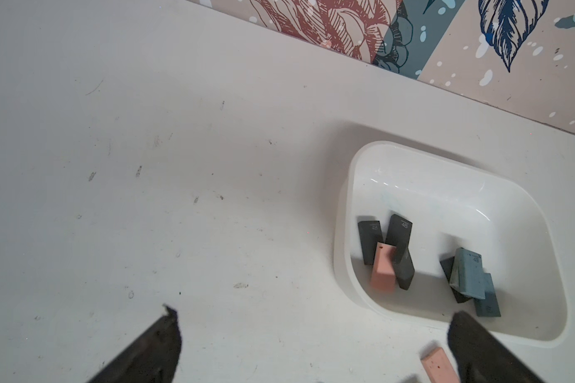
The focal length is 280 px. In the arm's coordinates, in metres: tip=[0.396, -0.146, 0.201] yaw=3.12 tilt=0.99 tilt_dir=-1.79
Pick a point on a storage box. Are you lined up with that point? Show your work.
Storage box: at (432, 190)
Spot straight below the gripper: (251, 326)
Offset right in the image ≈ 0.214 m
Offset up in the image ≈ 0.143 m
Image right, in the arm's axes = (cos(yaw), sin(yaw)) = (cos(3.12), sin(3.12)) = (-1.000, 0.022)
Image up, in the arm's axes = (-sin(yaw), cos(yaw)) = (-0.022, -1.000)
Move = offset right × image right + offset up × image up = 0.214 × (-1.000, 0.022) + 0.143 × (-0.022, -1.000) = (-0.217, -0.138) m
Goal = tip + move = (0.396, -0.146) + (-0.217, -0.138) = (0.179, -0.284) m
Length of the move = √((-0.217)² + (-0.138)²) = 0.257 m
Lined up (within 0.02 m)? 0.257 ≥ 0.02, so no
